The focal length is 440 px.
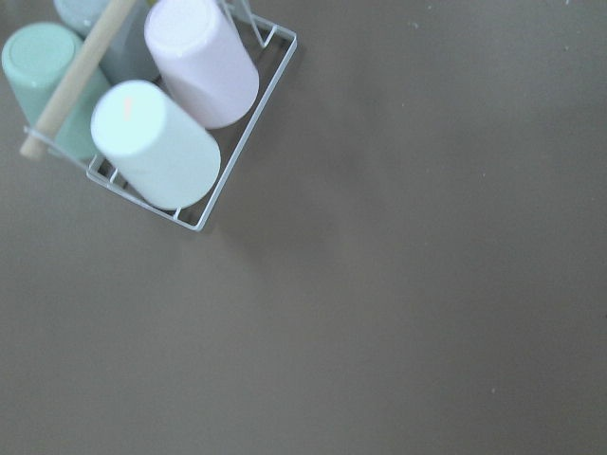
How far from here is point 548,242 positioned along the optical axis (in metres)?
0.426

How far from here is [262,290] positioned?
43.1cm

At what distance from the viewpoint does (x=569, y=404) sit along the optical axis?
401 millimetres

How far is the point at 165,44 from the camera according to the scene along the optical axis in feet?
1.015

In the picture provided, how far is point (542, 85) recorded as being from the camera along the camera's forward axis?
453 mm

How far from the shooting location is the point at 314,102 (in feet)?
1.513

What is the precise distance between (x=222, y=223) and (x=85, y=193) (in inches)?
5.78

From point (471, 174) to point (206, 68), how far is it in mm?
274

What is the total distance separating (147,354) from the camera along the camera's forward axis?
1.396ft

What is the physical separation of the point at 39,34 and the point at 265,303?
28.6cm

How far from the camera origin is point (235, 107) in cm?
36.4

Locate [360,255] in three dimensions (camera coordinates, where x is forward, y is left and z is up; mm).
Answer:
(432, -56, -25)

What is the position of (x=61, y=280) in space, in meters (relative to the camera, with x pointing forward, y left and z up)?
(0.441, 0.243, -0.050)

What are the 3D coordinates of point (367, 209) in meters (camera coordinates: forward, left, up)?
(0.440, -0.063, 0.021)

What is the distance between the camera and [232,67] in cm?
34.1

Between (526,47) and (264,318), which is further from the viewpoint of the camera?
(526,47)

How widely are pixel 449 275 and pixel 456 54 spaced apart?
232mm

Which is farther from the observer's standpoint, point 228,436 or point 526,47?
point 526,47

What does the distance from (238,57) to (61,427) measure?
0.376m

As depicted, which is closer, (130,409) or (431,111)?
(130,409)

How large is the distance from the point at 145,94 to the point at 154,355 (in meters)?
0.250
